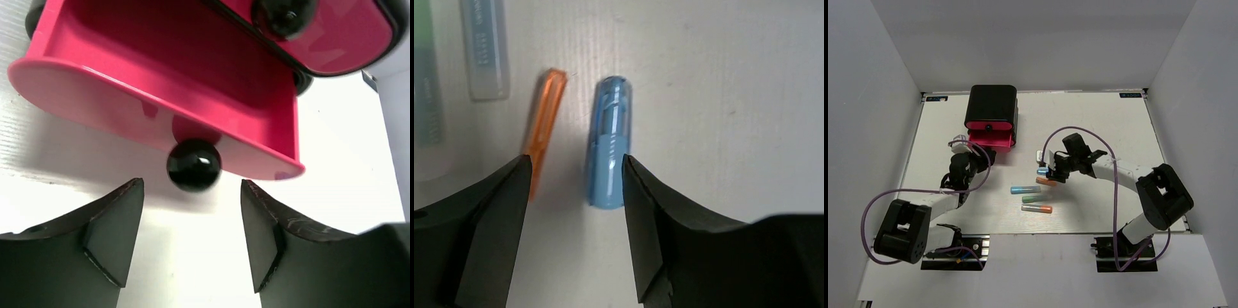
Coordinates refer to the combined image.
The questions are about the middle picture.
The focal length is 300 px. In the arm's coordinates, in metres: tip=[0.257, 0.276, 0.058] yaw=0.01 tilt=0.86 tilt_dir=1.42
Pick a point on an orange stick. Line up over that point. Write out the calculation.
Orange stick: pixel (542, 128)
Where the gripper would land: (564, 151)
Offset right in the picture: about -0.016 m
Offset up in the picture: about 0.015 m
Picture right, in the arm's axes = (cos(yaw), sin(yaw)) = (cos(0.01), sin(0.01)) = (1.000, 0.010)
Picture up, in the arm's axes = (-sin(yaw), cos(yaw)) = (-0.010, 1.000)
Move = offset right * picture right + offset up * picture up = -0.016 * (1.000, 0.010) + 0.015 * (-0.010, 1.000) = (-0.016, 0.015) m
Goal = tip + move = (0.257, 0.276) + (-0.016, 0.015) = (0.241, 0.291) m
Distance to move = sqrt((-0.016)^2 + 0.015^2) = 0.022 m
Already lined up (within 0.02 m)? 0.022 >= 0.02, so no
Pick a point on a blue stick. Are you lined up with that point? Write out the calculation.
Blue stick: pixel (609, 143)
Where the gripper would land: (564, 151)
Offset right in the picture: about 0.026 m
Offset up in the picture: about 0.006 m
Picture right, in the arm's axes = (cos(yaw), sin(yaw)) = (cos(0.01), sin(0.01)) = (1.000, 0.010)
Picture up, in the arm's axes = (-sin(yaw), cos(yaw)) = (-0.010, 1.000)
Move = offset right * picture right + offset up * picture up = 0.026 * (1.000, 0.010) + 0.006 * (-0.010, 1.000) = (0.026, 0.006) m
Goal = tip + move = (0.257, 0.276) + (0.026, 0.006) = (0.283, 0.282) m
Distance to move = sqrt(0.026^2 + 0.006^2) = 0.027 m
Lined up (within 0.02 m)? 0.027 >= 0.02, so no
